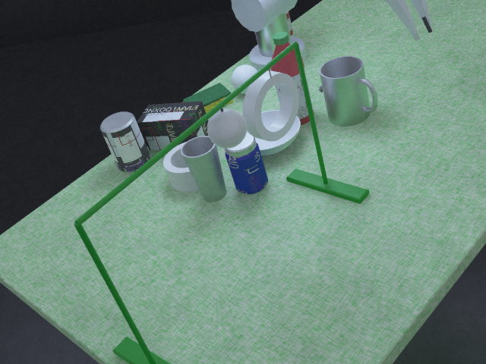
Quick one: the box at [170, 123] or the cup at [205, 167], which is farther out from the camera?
box
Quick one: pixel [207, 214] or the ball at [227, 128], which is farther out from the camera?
pixel [207, 214]
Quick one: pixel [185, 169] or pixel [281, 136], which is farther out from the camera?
pixel [185, 169]
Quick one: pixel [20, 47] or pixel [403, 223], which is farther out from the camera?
pixel [20, 47]
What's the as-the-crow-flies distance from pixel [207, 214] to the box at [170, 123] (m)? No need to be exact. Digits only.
0.26
